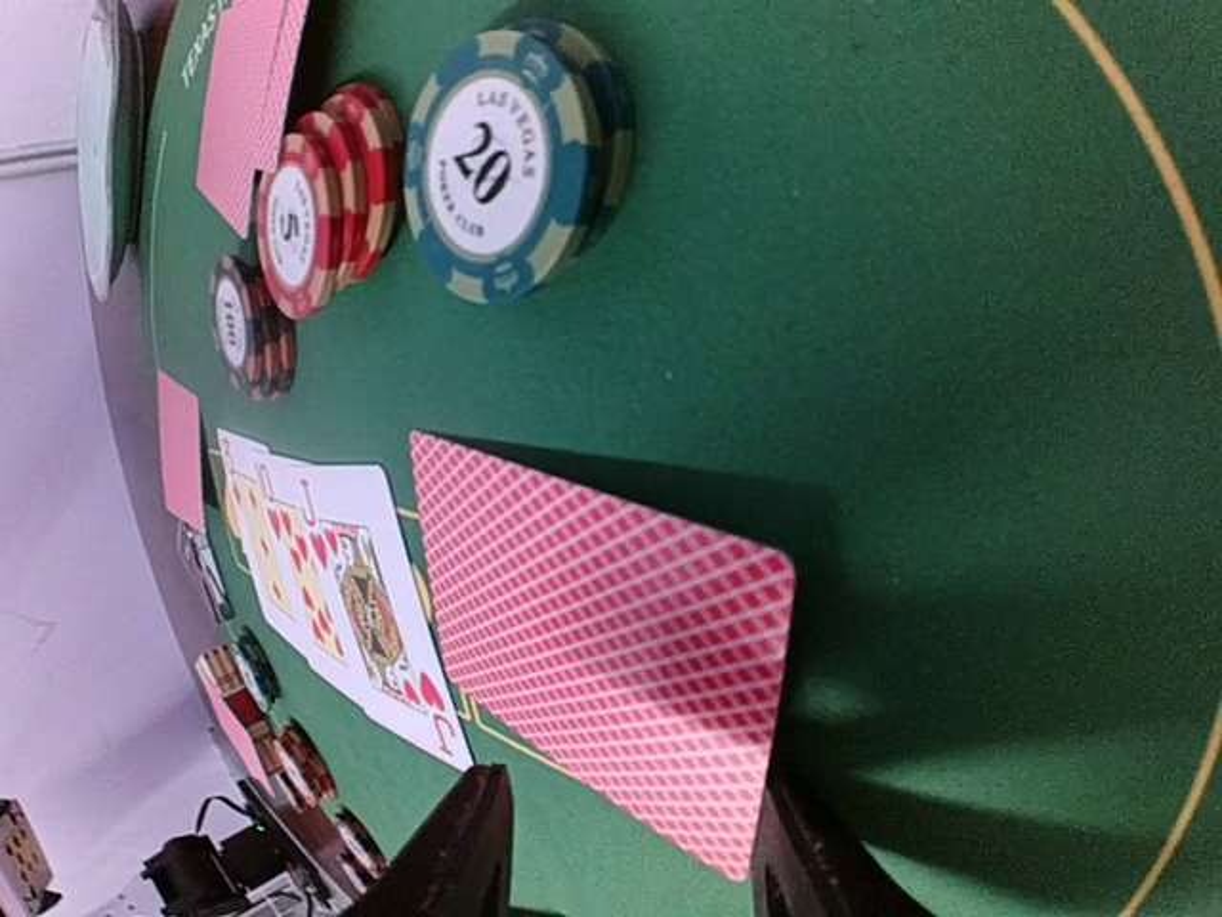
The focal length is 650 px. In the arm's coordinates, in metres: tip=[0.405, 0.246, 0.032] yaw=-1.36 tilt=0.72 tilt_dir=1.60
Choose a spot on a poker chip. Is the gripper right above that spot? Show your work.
Poker chip: at (298, 195)
Going straight down, the gripper lands at: (676, 761)
Gap right in the picture ~ -0.082 m
Gap up in the picture ~ 0.097 m
Picture right, in the arm's axes = (cos(yaw), sin(yaw)) = (cos(-1.36), sin(-1.36)) = (0.209, -0.978)
Picture up, in the arm's axes = (-sin(yaw), cos(yaw)) = (0.978, 0.209)
Move = gap right * picture right + gap up * picture up = -0.082 * (0.209, -0.978) + 0.097 * (0.978, 0.209) = (0.078, 0.100) m
New position = tip + move = (0.405, 0.246) + (0.078, 0.100) = (0.483, 0.346) m
Length of the move = sqrt(0.078**2 + 0.100**2) = 0.127 m
Lined up (within 0.02 m)? 0.127 >= 0.02, so no
